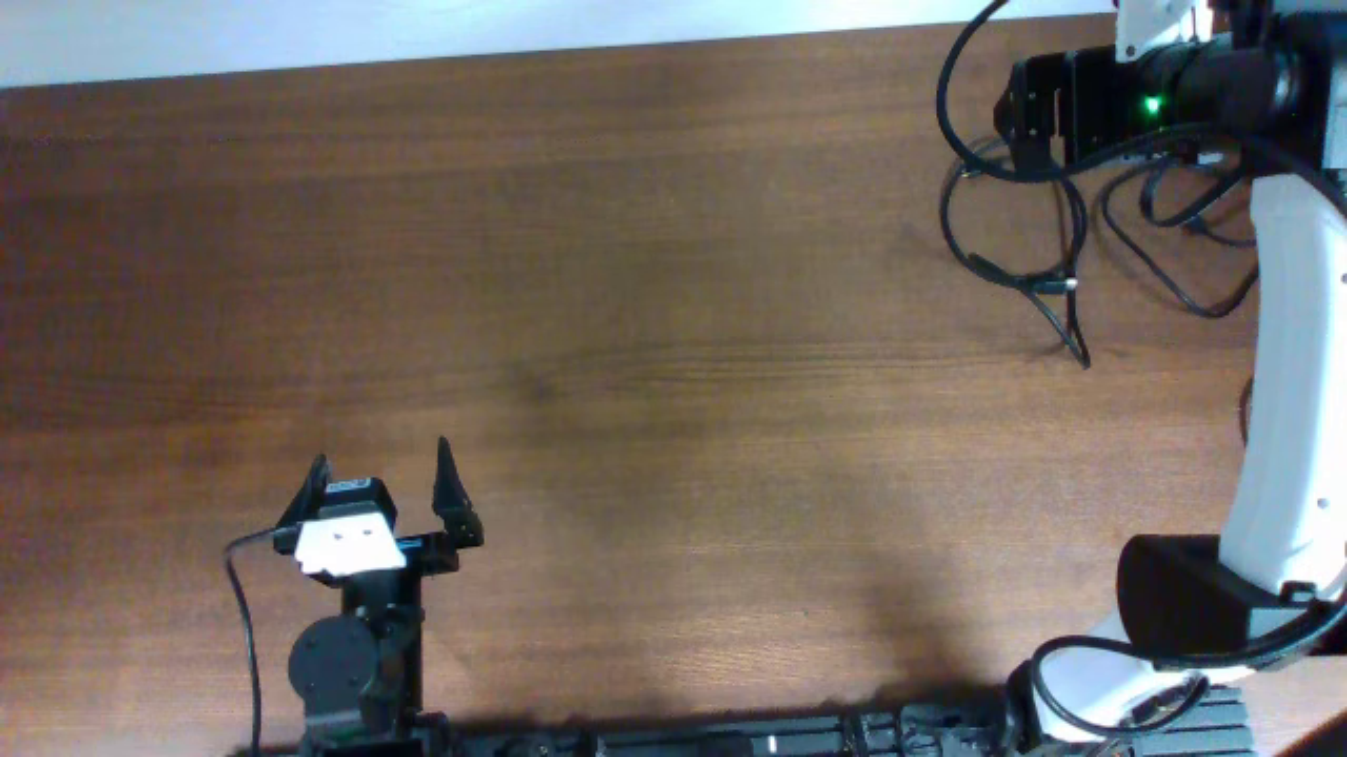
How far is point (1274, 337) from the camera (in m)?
0.420
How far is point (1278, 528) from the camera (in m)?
0.412
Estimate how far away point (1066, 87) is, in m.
0.542
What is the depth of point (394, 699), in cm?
66.1
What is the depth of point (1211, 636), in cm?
43.0
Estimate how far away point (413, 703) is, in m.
0.671
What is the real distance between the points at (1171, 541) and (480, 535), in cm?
48.5
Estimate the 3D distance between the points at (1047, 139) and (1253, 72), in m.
0.175
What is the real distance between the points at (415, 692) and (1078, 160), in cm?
55.4
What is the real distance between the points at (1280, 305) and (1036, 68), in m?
0.211
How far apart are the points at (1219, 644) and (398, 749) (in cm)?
50.2
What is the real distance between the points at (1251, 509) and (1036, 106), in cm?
25.8
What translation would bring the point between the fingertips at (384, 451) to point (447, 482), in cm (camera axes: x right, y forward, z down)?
6.1, -4.4, 2.0
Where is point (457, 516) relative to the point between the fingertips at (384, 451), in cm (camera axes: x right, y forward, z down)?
7.0, -5.0, 4.5
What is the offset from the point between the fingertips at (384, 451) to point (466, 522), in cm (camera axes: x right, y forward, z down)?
7.6, -4.5, 5.0
